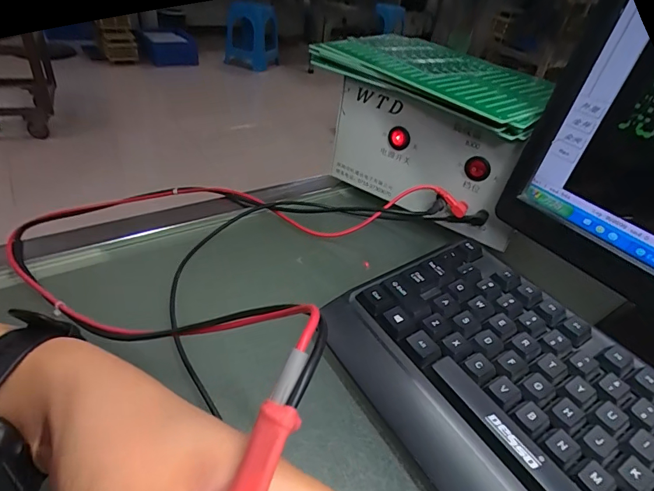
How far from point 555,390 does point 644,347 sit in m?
0.152

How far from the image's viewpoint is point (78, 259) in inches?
13.36

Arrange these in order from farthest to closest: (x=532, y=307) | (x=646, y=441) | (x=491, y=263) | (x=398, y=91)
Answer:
1. (x=398, y=91)
2. (x=491, y=263)
3. (x=532, y=307)
4. (x=646, y=441)

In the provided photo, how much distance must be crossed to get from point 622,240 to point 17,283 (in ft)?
1.428

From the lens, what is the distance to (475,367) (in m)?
0.256

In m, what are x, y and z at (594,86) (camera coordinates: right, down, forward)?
(0.183, -0.109, 0.284)

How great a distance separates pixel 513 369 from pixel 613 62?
0.693ft

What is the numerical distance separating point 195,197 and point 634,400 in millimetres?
396

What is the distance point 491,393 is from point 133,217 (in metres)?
0.341

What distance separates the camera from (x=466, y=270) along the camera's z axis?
0.323 m

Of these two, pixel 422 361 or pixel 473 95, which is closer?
pixel 422 361

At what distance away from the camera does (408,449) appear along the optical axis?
0.236 m

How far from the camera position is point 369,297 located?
29.8 cm

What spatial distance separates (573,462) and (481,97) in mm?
267

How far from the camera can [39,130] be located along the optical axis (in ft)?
6.429

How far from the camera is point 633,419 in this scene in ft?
0.762

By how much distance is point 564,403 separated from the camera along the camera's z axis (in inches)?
9.38

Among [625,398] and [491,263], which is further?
[491,263]

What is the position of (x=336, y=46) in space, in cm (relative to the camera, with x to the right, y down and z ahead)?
(1.0, -19.7, 41.3)

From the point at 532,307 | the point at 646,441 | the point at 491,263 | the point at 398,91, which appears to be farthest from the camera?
the point at 398,91

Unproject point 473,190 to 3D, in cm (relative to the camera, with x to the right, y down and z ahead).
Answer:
(13.7, -5.2, 38.9)

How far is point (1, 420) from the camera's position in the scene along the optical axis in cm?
15.6
